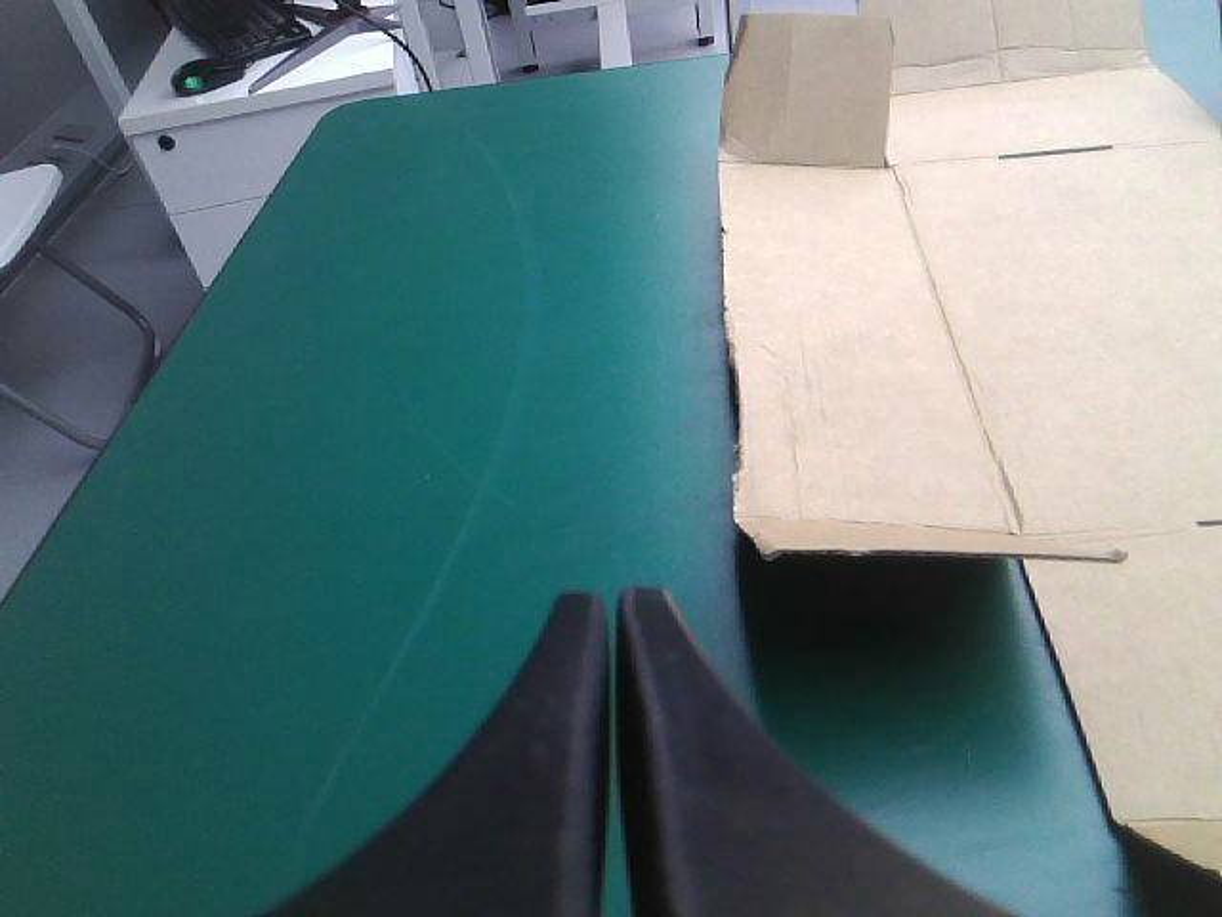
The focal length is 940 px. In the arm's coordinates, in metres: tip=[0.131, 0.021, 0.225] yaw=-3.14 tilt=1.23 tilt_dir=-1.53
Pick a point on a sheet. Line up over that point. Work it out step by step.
Sheet: pixel (860, 344)
Spot straight below the gripper: below the picture
Error right in the picture ≈ 0.100 m
Error up in the picture ≈ 0.278 m
Picture right, in the arm's axes = (cos(yaw), sin(yaw)) = (cos(-3.14), sin(-3.14)) = (-1.000, -0.002)
Picture up, in the arm's axes = (-sin(yaw), cos(yaw)) = (0.002, -1.000)
Move = error right * picture right + error up * picture up = 0.100 * (-1.000, -0.002) + 0.278 * (0.002, -1.000) = (-0.099, -0.278) m
Goal = tip + move = (0.131, 0.021) + (-0.099, -0.278) = (0.032, -0.257) m
Distance to move = sqrt((-0.099)^2 + (-0.278)^2) = 0.295 m
Lined up before moving (within 0.02 m)? 0.295 >= 0.02, so no
